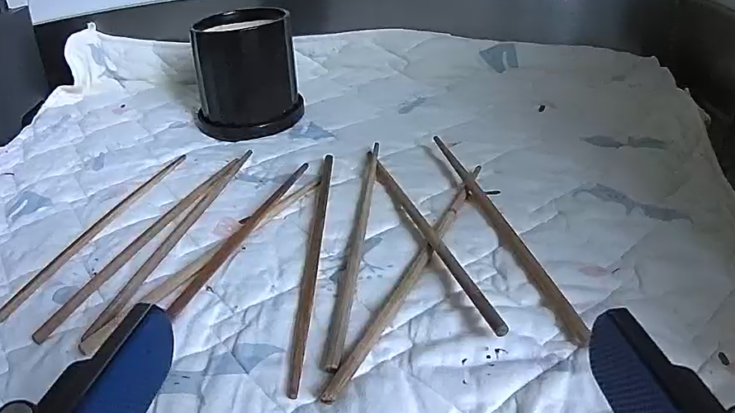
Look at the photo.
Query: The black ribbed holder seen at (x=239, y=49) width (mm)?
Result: 99 millimeters
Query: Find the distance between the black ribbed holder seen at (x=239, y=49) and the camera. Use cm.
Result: 45.1 centimeters
